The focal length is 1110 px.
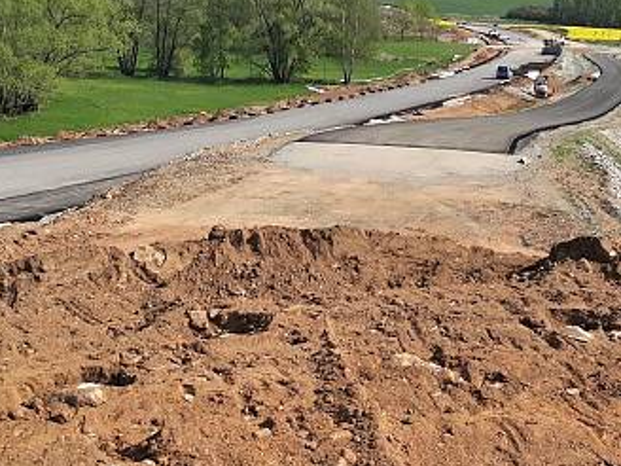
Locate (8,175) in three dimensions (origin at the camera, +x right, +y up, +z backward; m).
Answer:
(-11.41, 2.17, -42.61)

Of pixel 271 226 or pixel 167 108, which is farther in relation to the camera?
pixel 167 108

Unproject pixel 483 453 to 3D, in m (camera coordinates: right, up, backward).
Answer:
(2.27, -2.89, -14.43)

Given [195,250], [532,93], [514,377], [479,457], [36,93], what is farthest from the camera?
[532,93]

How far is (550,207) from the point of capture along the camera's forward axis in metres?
35.0

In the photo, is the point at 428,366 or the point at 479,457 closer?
the point at 479,457

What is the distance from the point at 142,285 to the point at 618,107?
4926 centimetres

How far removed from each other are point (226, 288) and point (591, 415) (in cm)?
963

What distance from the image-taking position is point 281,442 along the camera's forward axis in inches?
583

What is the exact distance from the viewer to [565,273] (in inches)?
923

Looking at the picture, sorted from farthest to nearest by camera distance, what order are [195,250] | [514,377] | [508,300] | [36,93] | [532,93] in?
1. [532,93]
2. [36,93]
3. [195,250]
4. [508,300]
5. [514,377]

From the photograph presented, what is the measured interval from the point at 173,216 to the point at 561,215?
11.8 m

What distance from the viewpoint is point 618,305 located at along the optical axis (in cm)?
2119

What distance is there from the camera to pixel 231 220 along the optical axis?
106ft

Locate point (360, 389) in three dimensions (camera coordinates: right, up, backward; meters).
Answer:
(0.74, -2.30, -16.31)

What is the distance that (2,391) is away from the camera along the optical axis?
17031 mm

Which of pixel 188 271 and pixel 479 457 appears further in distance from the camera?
pixel 188 271

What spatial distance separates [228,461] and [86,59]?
2389 inches

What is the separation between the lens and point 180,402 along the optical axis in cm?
1593

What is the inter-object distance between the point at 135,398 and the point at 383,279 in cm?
967

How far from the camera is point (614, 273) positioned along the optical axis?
77.0 feet

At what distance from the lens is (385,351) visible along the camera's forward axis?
18.2 metres

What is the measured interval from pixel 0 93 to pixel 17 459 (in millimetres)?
50364
